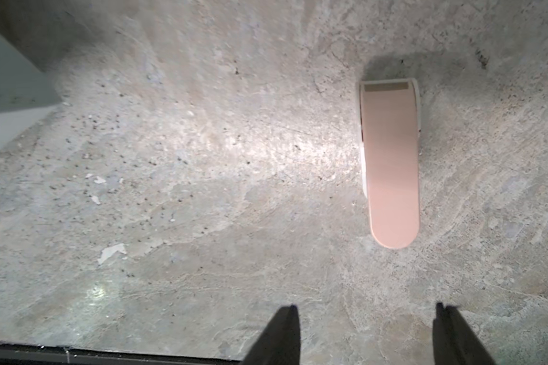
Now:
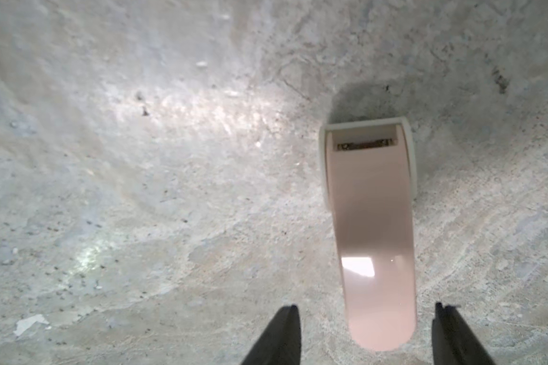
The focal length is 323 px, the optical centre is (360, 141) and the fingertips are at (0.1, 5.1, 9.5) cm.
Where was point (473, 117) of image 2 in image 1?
[464, 86]
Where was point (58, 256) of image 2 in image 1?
[150, 188]
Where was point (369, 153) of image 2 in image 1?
[389, 95]
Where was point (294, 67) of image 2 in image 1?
[340, 43]
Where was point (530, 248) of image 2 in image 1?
[515, 208]
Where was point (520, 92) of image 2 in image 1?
[496, 68]
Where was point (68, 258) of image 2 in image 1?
[157, 190]
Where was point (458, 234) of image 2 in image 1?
[455, 189]
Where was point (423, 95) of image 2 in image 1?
[427, 67]
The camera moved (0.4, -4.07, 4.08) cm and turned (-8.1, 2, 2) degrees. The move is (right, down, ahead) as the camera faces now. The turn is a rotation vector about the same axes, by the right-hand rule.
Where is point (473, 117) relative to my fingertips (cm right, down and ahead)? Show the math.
Same point in image 1: (464, 86)
Lens distortion: small
With the camera's turn undone = (464, 86) rotated by (8.1, -2, -2) degrees = (452, 35)
Parallax in y = 35 - 117 = -82 px
Pixels from centre = 35 - 141 = -106 px
Depth = (focal length * move down - pixels from centre * move ahead) / parallax = (323 * (-4.07) - (-106) * 4.08) / (-82) = (-1314.61 - (-432.48)) / (-82) = -882.13 / (-82) = 10.8 cm
Right of the camera = (x - centre x) * depth / focal length = (473 - 360) * 10.8 / 323 = 3.8 cm
Down from the camera = (y - centre y) * depth / focal length = (117 - 141) * 10.8 / 323 = -0.8 cm
From the fingertips = (right, down, depth) - fingertips = (3.8, -0.8, 10.8) - (0.1, 5.1, 9.5) = (3.7, -5.9, 1.3) cm
If I closed now, would that point be between the fingertips? no
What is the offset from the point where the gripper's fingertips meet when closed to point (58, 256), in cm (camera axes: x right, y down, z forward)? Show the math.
Same point in image 1: (150, 188)
Lens distortion: small
With the camera's turn undone = (150, 188) rotated by (8.1, -2, -2) degrees = (137, 150)
Parallax in y = 150 - 256 = -106 px
Pixels from centre = 150 - 141 = 9 px
Depth = (focal length * move down - pixels from centre * move ahead) / parallax = (323 * (-4.07) - 9 * 4.08) / (-106) = (-1314.61 - 36.72) / (-106) = -1351.33 / (-106) = 12.7 cm
Right of the camera ≈ -11.9 cm
Down from the camera ≈ 4.2 cm
From the fingertips = (right, down, depth) - fingertips = (-11.9, 4.2, 12.7) - (0.1, 5.1, 9.5) = (-12.0, -0.9, 3.2) cm
If I closed now, would that point be between the fingertips? no
